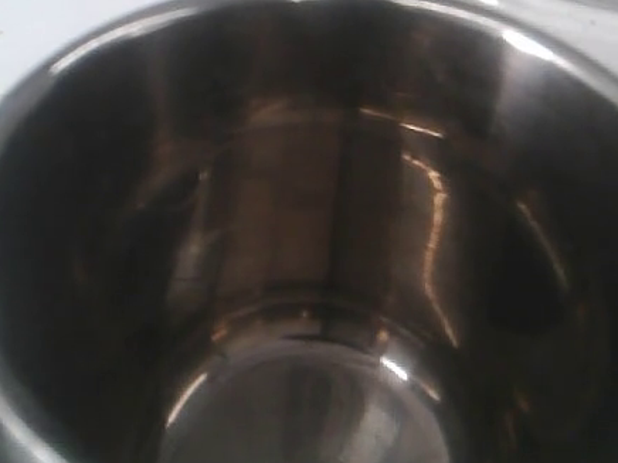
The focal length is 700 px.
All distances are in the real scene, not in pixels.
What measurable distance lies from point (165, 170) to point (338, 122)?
2.8 cm

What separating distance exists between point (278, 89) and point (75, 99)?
0.03 metres

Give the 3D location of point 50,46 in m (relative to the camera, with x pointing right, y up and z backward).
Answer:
(-0.069, 0.049, -0.181)

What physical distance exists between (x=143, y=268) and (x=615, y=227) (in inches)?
2.78

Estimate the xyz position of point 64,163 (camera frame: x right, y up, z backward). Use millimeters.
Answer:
(-32, 9, -92)

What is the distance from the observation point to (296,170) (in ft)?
0.38

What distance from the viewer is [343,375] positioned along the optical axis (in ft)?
0.30

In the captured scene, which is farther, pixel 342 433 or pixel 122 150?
pixel 122 150

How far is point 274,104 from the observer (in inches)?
4.21

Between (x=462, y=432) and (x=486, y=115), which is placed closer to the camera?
(x=486, y=115)

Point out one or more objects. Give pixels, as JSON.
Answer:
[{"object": "cup", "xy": [332, 279]}]

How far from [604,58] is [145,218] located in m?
0.13

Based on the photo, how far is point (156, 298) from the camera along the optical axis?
0.391 feet

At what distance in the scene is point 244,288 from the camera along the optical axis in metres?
0.13

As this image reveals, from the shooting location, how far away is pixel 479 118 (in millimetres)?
101

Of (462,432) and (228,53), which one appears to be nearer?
(228,53)

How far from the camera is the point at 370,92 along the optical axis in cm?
10.5

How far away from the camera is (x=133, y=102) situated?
9.7 centimetres
